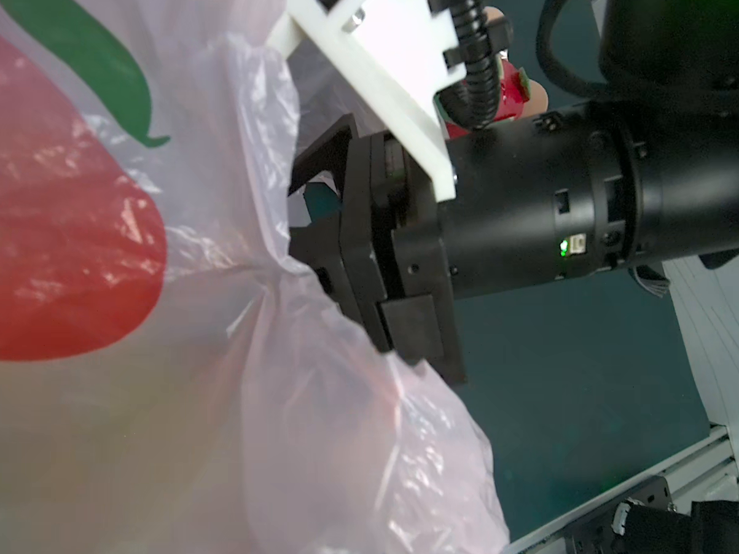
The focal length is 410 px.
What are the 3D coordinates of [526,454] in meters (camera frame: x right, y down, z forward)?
(0.160, 0.173, 0.434)

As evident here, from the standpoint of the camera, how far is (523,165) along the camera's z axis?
0.14 metres

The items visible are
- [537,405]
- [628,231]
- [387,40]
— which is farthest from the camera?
[537,405]

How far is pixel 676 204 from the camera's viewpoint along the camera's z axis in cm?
13.1

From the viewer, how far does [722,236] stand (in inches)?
5.30

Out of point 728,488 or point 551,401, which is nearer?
point 551,401

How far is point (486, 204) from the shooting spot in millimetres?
135

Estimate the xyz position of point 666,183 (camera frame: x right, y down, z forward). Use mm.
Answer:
(87, -26, 130)

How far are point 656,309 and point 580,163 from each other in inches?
23.86

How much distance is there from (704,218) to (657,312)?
59.0cm

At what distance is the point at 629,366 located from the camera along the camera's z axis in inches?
22.11

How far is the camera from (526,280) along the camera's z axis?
0.482 ft

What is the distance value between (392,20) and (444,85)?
31 mm

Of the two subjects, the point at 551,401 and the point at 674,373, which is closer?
the point at 551,401

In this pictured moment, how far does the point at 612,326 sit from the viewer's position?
22.09 inches

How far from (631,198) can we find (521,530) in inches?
15.15

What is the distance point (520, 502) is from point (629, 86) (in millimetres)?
402

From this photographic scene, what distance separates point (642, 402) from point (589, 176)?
544mm

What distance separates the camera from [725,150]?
4.99 inches

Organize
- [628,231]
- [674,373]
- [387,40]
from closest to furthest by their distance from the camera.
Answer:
[387,40] < [628,231] < [674,373]

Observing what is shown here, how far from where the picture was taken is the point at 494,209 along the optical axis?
5.31 inches

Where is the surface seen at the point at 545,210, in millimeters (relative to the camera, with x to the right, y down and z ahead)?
(54, -19, 134)

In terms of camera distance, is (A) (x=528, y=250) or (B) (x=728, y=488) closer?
(A) (x=528, y=250)
